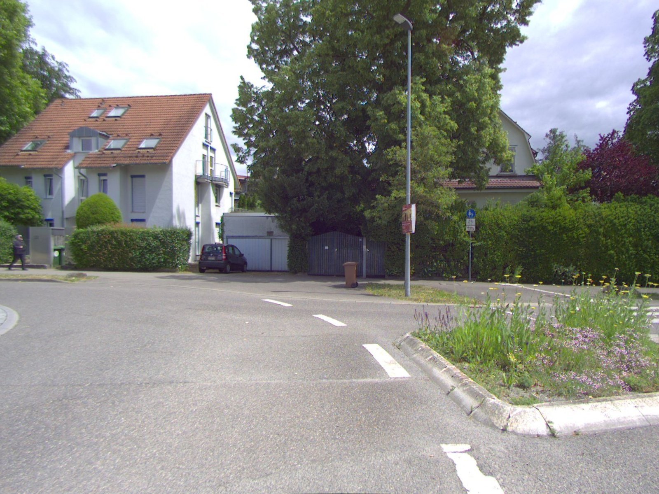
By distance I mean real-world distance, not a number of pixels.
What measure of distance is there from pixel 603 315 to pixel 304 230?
1518 cm

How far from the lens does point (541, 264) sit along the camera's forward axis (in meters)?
17.9

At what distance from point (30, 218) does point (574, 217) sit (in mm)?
29254

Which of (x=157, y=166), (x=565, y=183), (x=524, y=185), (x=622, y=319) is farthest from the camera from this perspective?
(x=157, y=166)

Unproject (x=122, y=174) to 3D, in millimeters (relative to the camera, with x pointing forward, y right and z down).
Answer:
(26377, -13160, -4439)

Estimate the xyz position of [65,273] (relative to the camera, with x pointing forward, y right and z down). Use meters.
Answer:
(17.84, -11.28, 1.09)

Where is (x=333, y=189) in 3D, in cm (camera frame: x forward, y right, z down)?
(1938, 19, -266)

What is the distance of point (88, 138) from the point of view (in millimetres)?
27076

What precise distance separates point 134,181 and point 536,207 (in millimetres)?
23675

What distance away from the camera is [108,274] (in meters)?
18.1

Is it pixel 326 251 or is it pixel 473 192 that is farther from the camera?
pixel 473 192

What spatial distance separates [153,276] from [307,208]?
7042mm

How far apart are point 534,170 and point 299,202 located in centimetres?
1240

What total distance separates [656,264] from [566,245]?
3.74 meters

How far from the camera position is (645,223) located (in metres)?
17.1

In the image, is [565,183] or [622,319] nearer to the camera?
[622,319]

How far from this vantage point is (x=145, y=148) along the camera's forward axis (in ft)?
84.3

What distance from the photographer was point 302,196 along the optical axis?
1895 cm

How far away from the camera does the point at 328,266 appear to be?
19707 mm

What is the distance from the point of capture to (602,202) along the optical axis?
58.8 feet

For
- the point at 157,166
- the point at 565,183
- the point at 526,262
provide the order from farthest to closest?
the point at 157,166, the point at 565,183, the point at 526,262

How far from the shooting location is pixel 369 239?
19.3m
